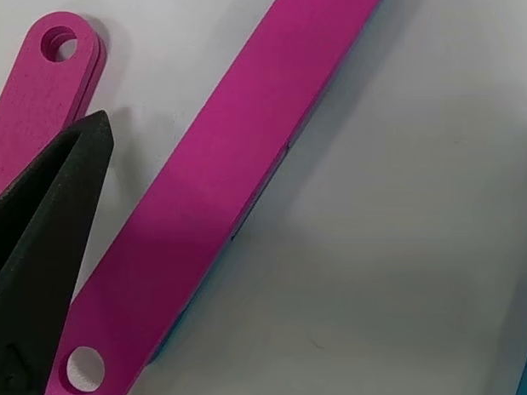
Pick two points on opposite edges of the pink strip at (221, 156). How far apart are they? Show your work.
Actual size ≈ 2.1 cm
Opposite edges: (186, 133), (265, 185)
Size in pixels = √((265 - 186)² + (185 - 133)²) = 95 px
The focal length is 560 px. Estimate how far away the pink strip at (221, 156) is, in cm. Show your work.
Distance = focal length · actual size / size in pixels = 560 · 2.1 / 95 = 12.4 cm
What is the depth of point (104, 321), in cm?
11.4
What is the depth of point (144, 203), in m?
0.118
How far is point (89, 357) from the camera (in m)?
0.124
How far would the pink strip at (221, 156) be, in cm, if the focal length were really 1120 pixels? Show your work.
Distance = focal length · actual size / size in pixels = 1120 · 2.1 / 95 = 24.8 cm
